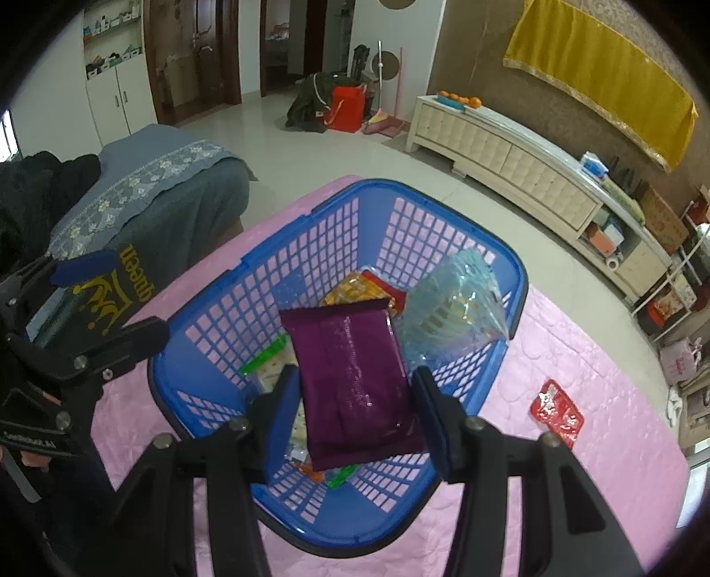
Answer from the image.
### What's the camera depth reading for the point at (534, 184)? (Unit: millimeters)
1066

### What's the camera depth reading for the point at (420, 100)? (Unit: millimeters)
1142

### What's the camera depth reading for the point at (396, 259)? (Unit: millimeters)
290

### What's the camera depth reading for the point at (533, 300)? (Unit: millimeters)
340

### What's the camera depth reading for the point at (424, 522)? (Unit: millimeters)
181

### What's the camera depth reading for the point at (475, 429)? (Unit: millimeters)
70

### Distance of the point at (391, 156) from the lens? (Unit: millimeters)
1370

